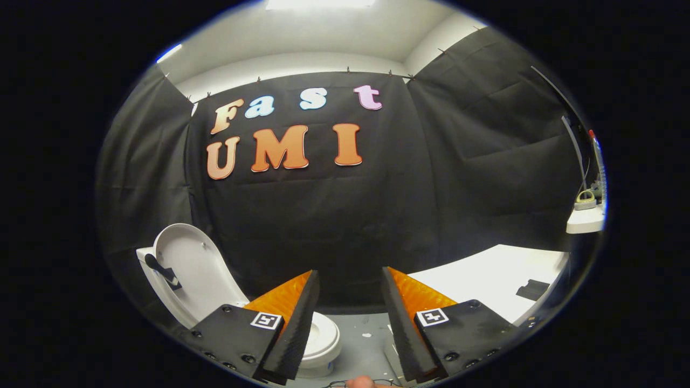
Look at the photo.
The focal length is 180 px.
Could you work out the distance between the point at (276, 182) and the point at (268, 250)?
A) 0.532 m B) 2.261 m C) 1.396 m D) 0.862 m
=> A) 0.532 m
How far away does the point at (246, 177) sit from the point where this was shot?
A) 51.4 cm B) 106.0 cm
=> B) 106.0 cm
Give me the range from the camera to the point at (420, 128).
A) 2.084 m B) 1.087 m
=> B) 1.087 m
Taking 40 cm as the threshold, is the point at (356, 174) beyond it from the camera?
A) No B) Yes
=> B) Yes
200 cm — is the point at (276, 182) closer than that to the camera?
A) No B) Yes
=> B) Yes
